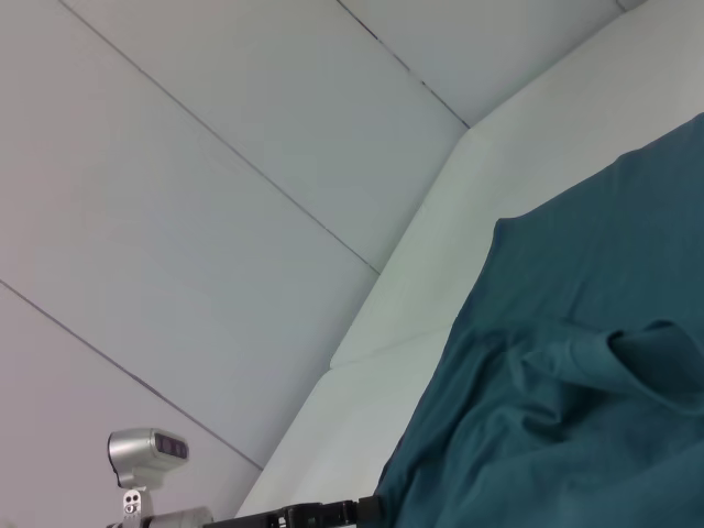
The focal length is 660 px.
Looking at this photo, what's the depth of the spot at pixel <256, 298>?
1050 mm
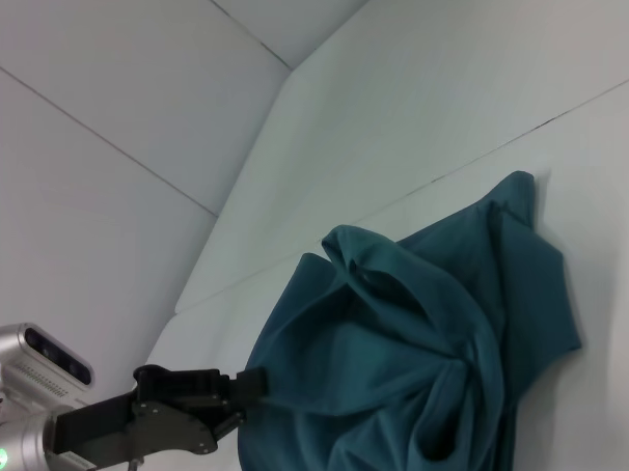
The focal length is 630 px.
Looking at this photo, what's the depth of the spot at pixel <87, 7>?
1078 mm
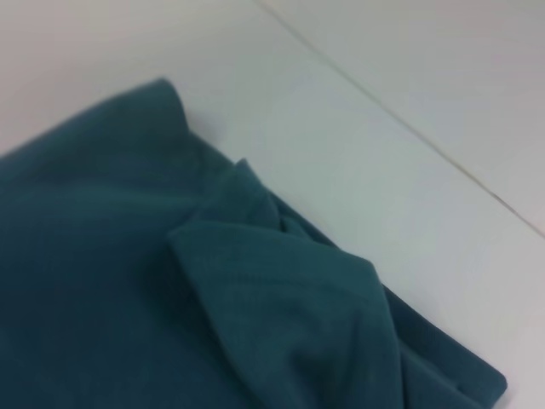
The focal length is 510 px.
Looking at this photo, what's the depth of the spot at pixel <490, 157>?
339 mm
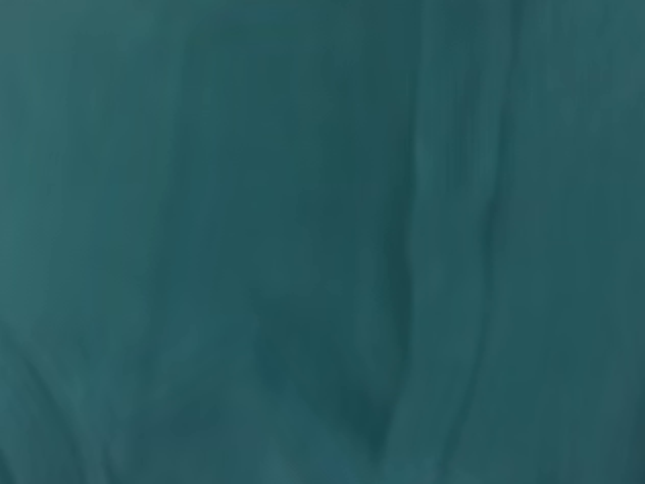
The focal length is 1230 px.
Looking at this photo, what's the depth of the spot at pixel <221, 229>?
294 mm
